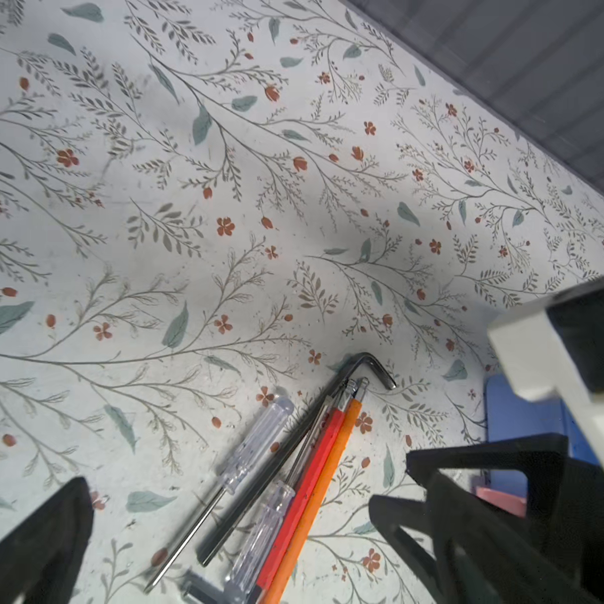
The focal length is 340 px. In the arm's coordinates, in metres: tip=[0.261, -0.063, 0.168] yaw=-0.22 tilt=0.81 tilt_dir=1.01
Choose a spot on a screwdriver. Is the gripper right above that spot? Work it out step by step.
Screwdriver: pixel (265, 431)
Where the gripper would land: (178, 446)
Offset right in the image ≈ 0.065 m
Offset up in the image ≈ 0.007 m
Image right, in the arm's axes = (cos(yaw), sin(yaw)) = (cos(-0.22), sin(-0.22)) = (0.976, -0.218)
Image up, in the arm's axes = (-sin(yaw), cos(yaw)) = (0.218, 0.976)
Move = offset right × image right + offset up × image up = 0.065 × (0.976, -0.218) + 0.007 × (0.218, 0.976) = (0.065, -0.007) m
New position = tip + move = (0.261, -0.063) + (0.065, -0.007) = (0.326, -0.070) m
Length of the move = √(0.065² + (-0.007)²) = 0.065 m
Lined up (within 0.02 m)? 0.065 ≥ 0.02, so no
